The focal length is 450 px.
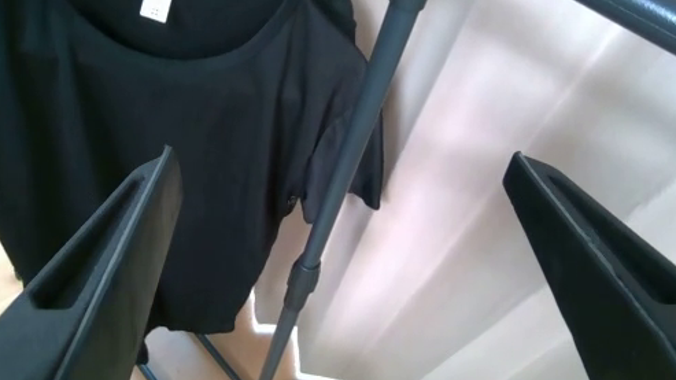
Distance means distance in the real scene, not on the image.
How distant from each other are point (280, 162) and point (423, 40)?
23.9 cm

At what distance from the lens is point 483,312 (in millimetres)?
675

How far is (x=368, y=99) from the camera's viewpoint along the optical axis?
304mm

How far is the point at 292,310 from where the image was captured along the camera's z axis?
54.2cm

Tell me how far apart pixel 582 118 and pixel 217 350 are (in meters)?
1.03

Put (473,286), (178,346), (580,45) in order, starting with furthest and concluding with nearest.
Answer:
(178,346)
(473,286)
(580,45)

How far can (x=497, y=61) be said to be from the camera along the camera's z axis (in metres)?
0.48

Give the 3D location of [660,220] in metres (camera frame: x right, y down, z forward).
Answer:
(0.311, 0.029, 0.440)

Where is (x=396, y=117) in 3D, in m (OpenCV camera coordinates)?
(0.081, -0.100, 0.613)

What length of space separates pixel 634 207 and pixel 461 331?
14.45 inches

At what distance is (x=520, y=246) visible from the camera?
22.75 inches

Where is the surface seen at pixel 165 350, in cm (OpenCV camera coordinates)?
(-45.1, 41.9, 111.9)

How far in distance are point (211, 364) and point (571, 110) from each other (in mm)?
1029

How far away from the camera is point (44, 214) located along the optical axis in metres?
0.50

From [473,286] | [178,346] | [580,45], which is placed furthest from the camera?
[178,346]

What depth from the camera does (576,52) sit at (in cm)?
43.3

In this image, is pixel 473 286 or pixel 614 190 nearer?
pixel 614 190

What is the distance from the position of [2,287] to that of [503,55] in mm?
1277

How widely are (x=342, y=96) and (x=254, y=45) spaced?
0.12 metres

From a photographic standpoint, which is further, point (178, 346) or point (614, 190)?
point (178, 346)

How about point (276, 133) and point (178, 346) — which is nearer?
point (276, 133)

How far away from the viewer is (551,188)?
13.3 cm

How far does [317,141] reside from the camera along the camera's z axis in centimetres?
57.6
